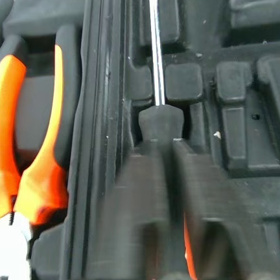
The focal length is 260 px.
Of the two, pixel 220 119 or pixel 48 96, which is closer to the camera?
pixel 220 119

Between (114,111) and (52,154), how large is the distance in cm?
3.2

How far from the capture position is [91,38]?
128 millimetres

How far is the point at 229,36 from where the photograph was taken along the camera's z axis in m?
0.13

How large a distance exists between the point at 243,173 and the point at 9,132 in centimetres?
11.0

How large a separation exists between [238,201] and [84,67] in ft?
0.30

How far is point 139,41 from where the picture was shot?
131mm

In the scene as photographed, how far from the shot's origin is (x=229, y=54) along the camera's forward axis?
0.420ft

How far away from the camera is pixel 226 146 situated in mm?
104

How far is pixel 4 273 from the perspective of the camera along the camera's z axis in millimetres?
101

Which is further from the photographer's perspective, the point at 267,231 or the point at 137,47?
the point at 137,47

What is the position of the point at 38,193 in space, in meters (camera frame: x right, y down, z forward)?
(-0.042, 0.022, 0.106)

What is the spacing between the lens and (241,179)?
10.7 centimetres

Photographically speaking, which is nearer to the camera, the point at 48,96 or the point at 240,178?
the point at 240,178

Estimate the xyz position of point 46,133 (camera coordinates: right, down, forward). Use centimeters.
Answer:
(-4.4, -0.3, 12.2)

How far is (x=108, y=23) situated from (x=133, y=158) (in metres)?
0.08

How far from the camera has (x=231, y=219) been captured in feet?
0.20
